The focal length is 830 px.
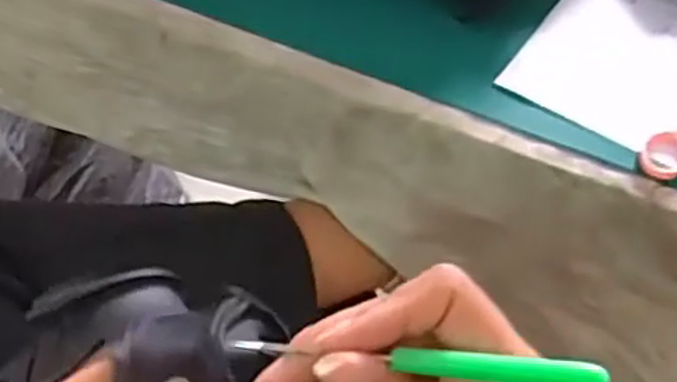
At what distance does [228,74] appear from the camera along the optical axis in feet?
1.95

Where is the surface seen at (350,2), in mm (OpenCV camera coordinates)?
(7, -133, 604)

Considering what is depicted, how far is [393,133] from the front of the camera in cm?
55.5

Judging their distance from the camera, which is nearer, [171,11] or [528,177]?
[528,177]

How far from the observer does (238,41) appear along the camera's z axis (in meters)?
0.57

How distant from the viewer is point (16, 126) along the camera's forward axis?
3.699 feet

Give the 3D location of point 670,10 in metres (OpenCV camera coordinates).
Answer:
(0.227, -0.124, 0.616)

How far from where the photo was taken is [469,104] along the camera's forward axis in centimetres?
55.5

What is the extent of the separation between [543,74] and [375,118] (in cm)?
11.4

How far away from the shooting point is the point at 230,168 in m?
0.71

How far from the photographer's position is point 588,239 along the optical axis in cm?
54.6

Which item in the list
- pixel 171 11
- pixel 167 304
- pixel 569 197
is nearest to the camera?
pixel 167 304

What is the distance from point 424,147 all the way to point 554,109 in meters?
0.08

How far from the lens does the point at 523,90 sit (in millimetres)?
562

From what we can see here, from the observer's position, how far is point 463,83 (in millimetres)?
566

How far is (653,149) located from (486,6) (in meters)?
0.16

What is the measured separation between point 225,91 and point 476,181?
7.47 inches

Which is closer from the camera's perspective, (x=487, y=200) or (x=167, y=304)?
(x=167, y=304)

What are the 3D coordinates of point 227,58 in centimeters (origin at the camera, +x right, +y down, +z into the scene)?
(-7.8, -9.3, 58.4)

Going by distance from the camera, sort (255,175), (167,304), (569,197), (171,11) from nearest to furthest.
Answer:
(167,304)
(569,197)
(171,11)
(255,175)

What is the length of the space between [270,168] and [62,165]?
1.869 feet

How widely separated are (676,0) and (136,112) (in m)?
0.43

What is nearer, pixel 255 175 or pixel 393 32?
pixel 393 32
